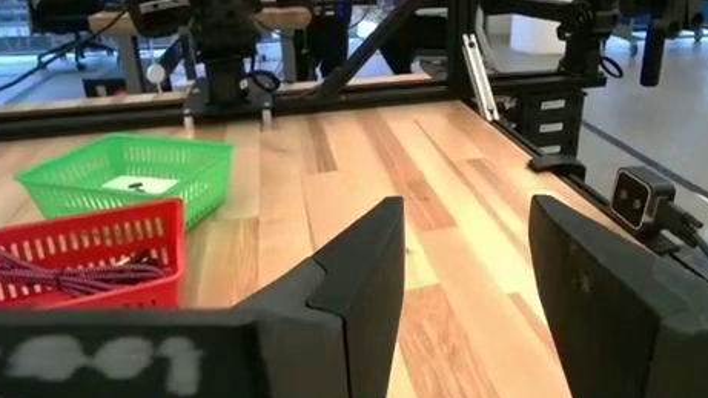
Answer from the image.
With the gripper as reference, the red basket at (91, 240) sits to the left.
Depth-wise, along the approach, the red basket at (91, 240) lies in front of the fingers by 0.216 m.
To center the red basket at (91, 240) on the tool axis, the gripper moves 0.259 m to the left and 0.143 m down.
